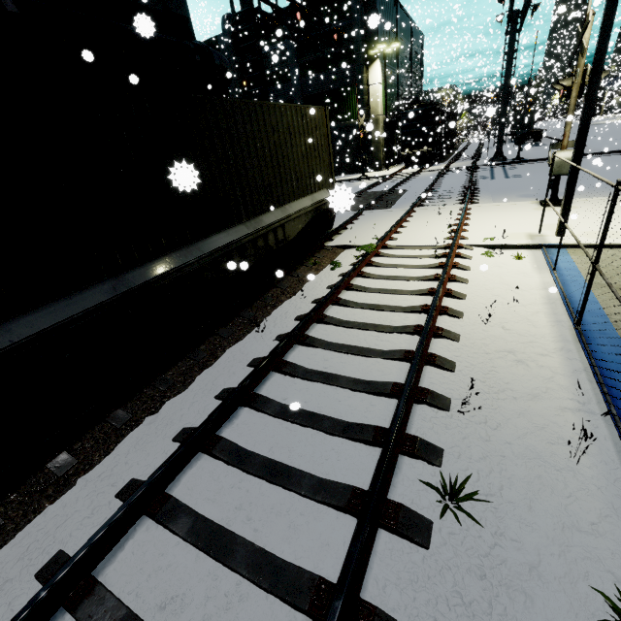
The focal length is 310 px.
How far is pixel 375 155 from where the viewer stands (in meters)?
31.4

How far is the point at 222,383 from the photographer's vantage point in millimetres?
4789

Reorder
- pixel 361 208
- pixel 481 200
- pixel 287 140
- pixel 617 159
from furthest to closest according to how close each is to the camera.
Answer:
1. pixel 617 159
2. pixel 361 208
3. pixel 481 200
4. pixel 287 140

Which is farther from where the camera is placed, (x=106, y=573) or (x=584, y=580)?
(x=106, y=573)

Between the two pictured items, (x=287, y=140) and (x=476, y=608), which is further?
(x=287, y=140)

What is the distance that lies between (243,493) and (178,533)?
25.1 inches

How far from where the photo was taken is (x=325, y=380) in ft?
14.5

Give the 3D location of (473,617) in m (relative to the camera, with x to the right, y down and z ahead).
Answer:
(1.14, 2.14, 2.17)

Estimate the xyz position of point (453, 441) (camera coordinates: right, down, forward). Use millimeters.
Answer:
(1539, 1403, 3338)

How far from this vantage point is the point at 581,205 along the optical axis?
10.4 meters

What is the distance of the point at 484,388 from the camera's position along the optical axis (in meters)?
4.01

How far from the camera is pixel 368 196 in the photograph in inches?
768

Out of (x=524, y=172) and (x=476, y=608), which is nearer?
(x=476, y=608)

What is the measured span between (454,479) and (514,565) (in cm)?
71

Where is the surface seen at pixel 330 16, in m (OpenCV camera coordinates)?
(1.78, -26.42, 27.86)

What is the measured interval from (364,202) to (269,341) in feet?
46.7

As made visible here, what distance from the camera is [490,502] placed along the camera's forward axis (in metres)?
2.65

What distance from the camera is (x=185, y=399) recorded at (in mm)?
4688

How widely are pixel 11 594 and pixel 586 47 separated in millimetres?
14989

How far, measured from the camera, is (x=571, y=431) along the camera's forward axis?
335 cm

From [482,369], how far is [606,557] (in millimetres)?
2225

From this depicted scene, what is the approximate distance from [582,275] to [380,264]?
418 centimetres

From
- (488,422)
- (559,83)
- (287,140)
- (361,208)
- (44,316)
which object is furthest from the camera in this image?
(361,208)
